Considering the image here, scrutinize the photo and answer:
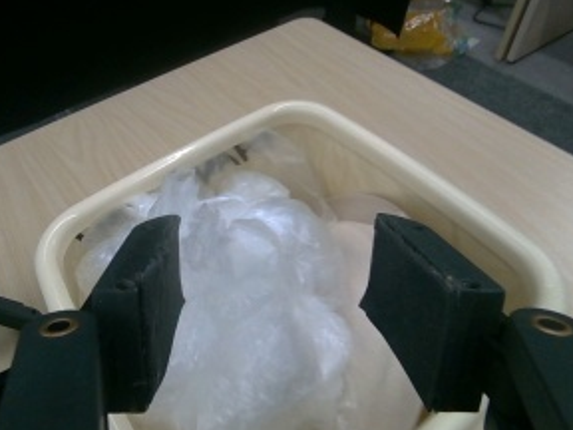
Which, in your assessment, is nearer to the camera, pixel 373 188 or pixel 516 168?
pixel 373 188

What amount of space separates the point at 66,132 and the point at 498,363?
1.554ft

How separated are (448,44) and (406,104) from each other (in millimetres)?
1428

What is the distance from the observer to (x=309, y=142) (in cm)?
23.6

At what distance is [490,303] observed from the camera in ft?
0.243

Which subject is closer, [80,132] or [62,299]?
[62,299]

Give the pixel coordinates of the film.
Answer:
[253,237]

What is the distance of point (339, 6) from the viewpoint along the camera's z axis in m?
1.609

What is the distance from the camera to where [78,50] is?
1.046 m

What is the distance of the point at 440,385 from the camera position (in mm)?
78

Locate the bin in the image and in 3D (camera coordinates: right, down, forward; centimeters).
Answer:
(434,188), at (6.2, -1.1, 19.0)

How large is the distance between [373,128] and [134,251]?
1.279 ft

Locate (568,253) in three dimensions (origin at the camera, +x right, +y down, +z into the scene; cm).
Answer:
(20.8, 2.9, 34.6)

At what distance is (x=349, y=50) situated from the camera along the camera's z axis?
535mm

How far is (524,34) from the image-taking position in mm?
1594

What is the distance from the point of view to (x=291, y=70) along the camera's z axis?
0.510 metres

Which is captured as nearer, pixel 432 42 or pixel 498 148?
pixel 498 148

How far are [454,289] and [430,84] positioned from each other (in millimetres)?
459

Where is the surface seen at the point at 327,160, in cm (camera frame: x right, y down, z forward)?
(2.1, -2.9, 23.8)
